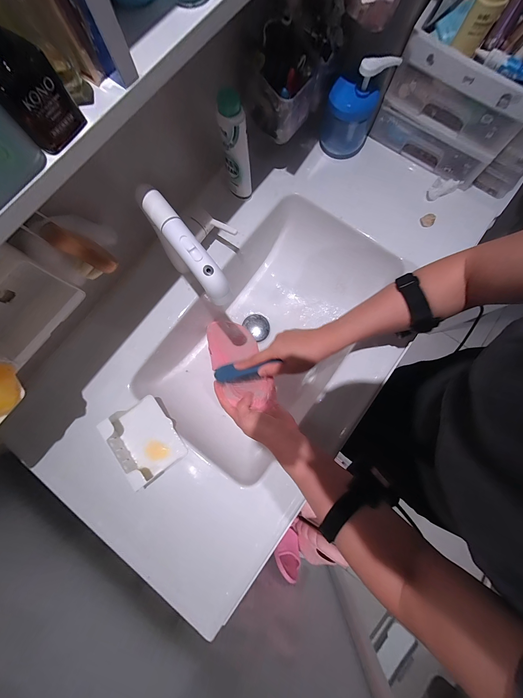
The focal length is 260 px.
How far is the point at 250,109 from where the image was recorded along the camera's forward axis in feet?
1.456

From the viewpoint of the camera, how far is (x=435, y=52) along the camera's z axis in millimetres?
394

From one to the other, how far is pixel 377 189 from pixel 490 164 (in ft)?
0.654

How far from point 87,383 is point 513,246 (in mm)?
628

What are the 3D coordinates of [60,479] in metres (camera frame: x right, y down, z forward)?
(-0.332, 0.215, 0.443)

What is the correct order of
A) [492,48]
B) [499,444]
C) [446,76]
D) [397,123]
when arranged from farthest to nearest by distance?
[397,123]
[446,76]
[492,48]
[499,444]

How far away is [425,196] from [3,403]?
29.90 inches

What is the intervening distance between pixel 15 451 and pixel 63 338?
199 mm

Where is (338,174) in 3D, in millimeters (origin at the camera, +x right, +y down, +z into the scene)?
(163, -368, 543)

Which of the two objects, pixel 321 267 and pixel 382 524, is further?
pixel 321 267

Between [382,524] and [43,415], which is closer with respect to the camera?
[382,524]

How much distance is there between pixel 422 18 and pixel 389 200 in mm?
258

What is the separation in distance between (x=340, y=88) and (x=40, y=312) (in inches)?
23.92

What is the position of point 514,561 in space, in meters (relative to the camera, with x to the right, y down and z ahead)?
(0.161, 0.134, 0.167)

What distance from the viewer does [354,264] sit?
0.553 m

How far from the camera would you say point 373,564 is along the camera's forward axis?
0.270 meters

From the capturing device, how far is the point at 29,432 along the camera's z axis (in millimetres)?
444

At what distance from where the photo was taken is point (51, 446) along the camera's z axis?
17.81 inches

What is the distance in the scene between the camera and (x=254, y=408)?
1.429 ft

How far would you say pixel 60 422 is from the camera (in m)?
0.458

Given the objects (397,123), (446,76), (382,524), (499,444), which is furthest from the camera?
(397,123)

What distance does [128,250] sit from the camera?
488 millimetres
